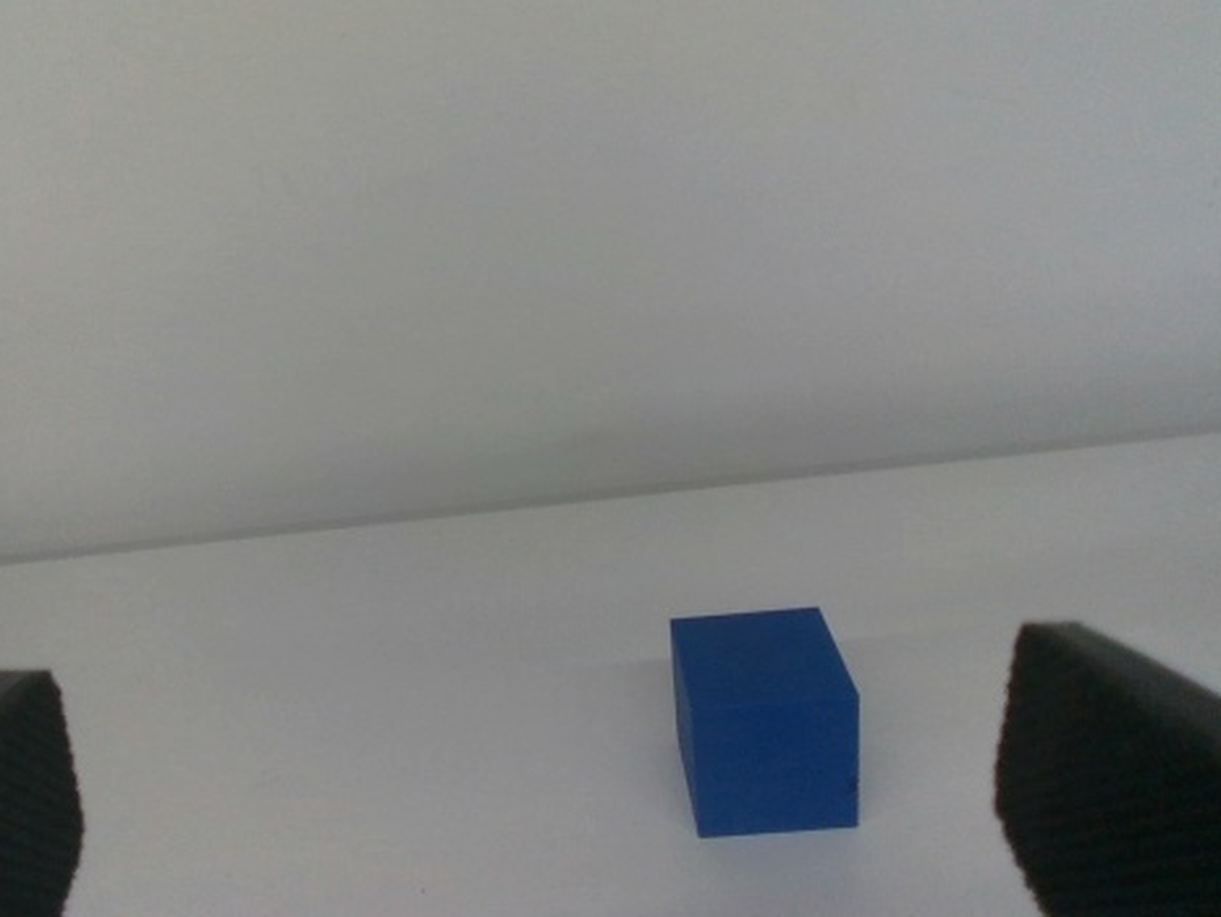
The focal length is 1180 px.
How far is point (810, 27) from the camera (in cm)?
55.3
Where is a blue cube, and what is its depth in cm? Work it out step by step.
Position in the image: (763, 685)
Edge pixels: (760, 614), (776, 831)
Size in pixels = sqrt((776 - 760)^2 + (831 - 614)^2) = 218 px
Actual size ≈ 6.7 cm
Depth = focal length * actual size / size in pixels = 1180 * 6.7 / 218 = 36.3 cm
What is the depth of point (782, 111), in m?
0.568
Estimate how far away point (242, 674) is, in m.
0.488
